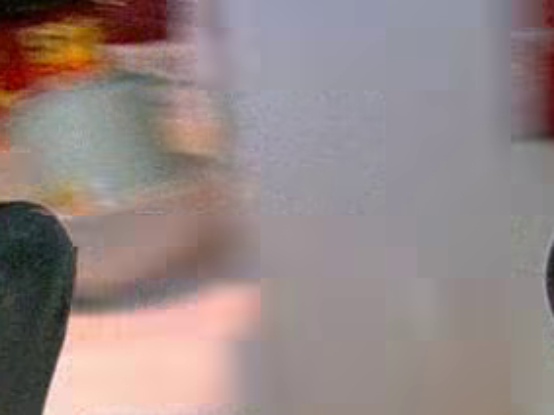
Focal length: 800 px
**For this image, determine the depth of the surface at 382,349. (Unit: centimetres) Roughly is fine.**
The camera is 26 centimetres from the surface at 382,349.

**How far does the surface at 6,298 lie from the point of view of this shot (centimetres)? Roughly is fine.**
Looks like 8 centimetres.

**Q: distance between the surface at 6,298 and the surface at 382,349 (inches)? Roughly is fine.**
That's roughly 8 inches.

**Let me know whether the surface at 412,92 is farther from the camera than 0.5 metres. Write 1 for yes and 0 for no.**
0

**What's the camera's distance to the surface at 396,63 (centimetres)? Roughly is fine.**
23 centimetres, roughly.

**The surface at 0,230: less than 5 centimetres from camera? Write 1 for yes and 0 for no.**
0

